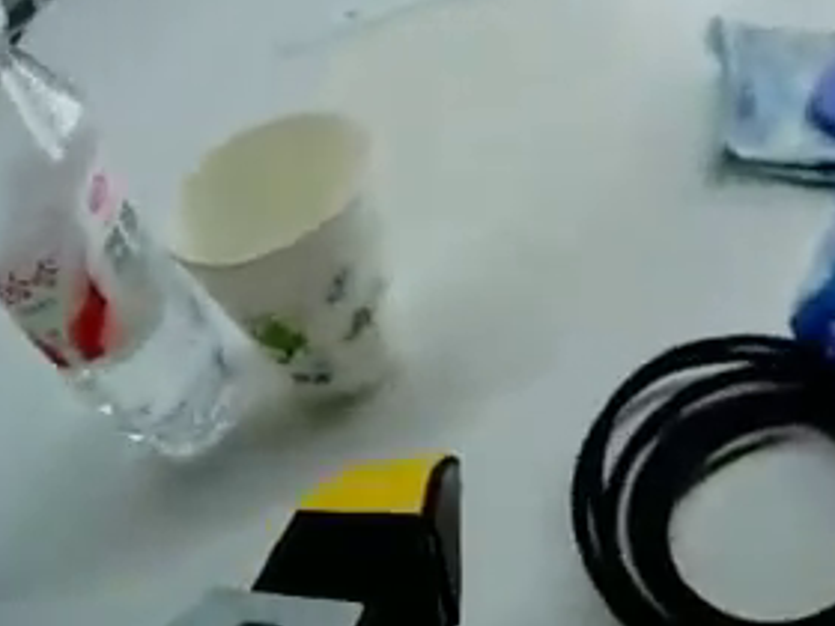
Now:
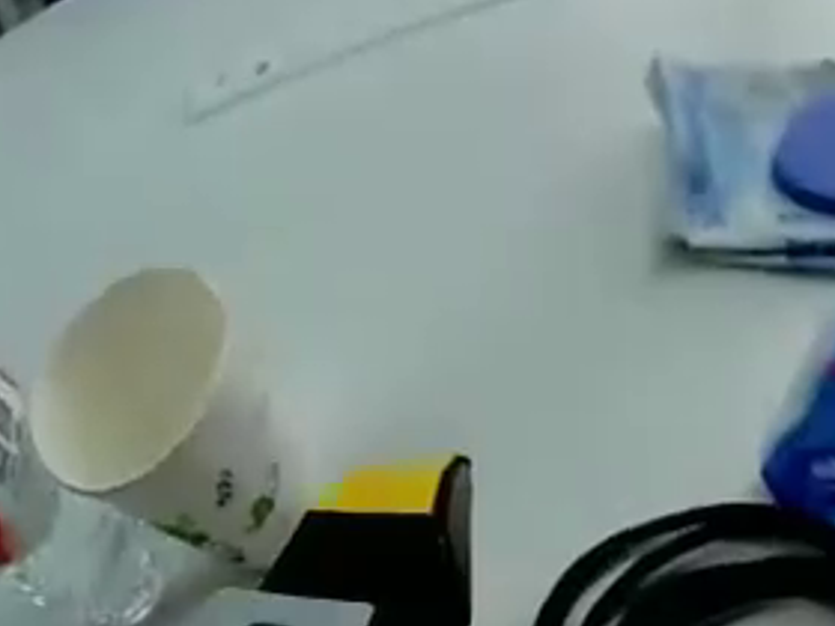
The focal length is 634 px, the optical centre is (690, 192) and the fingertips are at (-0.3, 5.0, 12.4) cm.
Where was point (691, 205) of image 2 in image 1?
[739, 127]
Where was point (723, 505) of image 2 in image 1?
[756, 338]
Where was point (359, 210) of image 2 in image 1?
[445, 126]
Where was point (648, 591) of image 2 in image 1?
[684, 421]
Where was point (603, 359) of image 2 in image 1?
[659, 241]
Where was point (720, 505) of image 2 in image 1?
[753, 337]
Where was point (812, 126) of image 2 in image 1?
out of view
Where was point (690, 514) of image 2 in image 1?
[727, 344]
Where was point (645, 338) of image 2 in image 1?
[696, 227]
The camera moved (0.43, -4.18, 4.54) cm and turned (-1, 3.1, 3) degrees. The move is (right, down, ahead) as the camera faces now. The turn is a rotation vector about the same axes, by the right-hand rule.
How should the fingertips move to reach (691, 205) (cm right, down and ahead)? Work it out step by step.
Match in image 1: (739, 127)
Lens distortion: small
Corrected for the turn = (739, 127) rotated by (1, -3.1, -3) degrees = (701, 114)
Disparity in y = 114 - 205 = -91 px
Pixels from centre = 114 - 192 = -78 px
Depth = (focal length * move down - pixels from centre * move ahead) / disparity = (634 * (-4.18) - (-78) * 4.54) / (-91) = (-2650.12 - (-354.12)) / (-91) = -2296 / (-91) = 25.2 cm
Right of the camera = (x - centre x) * depth / focal length = (691 - 690) * 25.2 / 634 = 0.0 cm
Down from the camera = (y - centre y) * depth / focal length = (205 - 192) * 25.2 / 634 = 0.5 cm
From the fingertips = (right, down, depth) - fingertips = (0.0, 0.5, 25.2) - (-0.3, 5.0, 12.4) = (0.3, -4.5, 12.8) cm
Between the fingers? no
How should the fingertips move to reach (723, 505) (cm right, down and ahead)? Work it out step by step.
Match in image 1: (756, 338)
Lens distortion: too large to triangulate
Depth by eye: about 16.5 cm
Right of the camera: about 0.9 cm
Down from the camera: about 8.9 cm
From the fingertips = (right, down, depth) - fingertips = (0.9, 8.9, 16.5) - (-0.3, 5.0, 12.4) = (1.2, 3.9, 4.1) cm
Between the fingers? no
